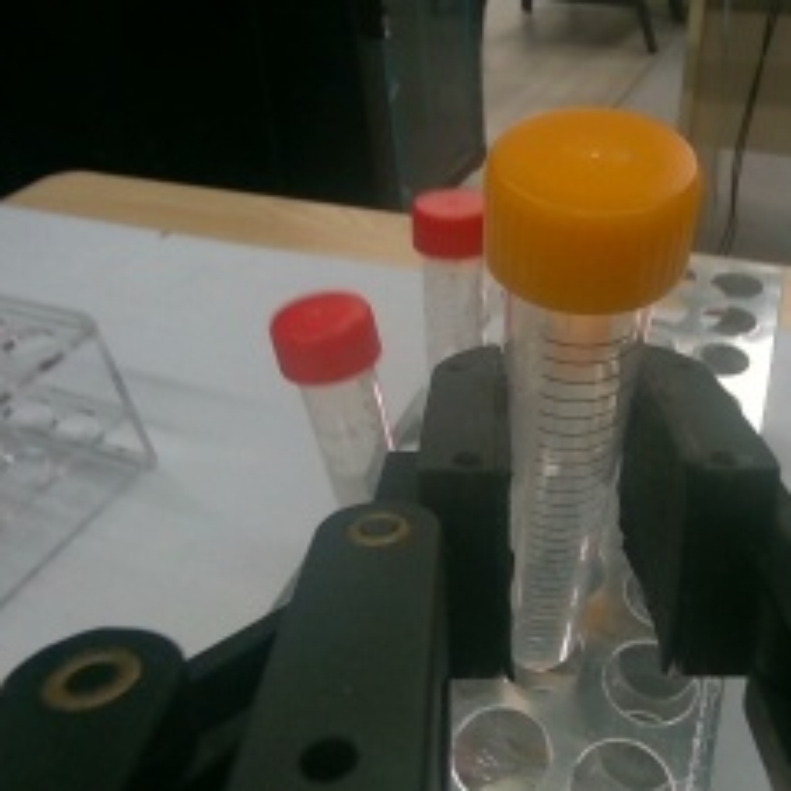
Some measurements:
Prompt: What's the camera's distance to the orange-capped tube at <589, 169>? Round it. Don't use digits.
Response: six centimetres

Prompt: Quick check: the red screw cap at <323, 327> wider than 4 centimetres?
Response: no

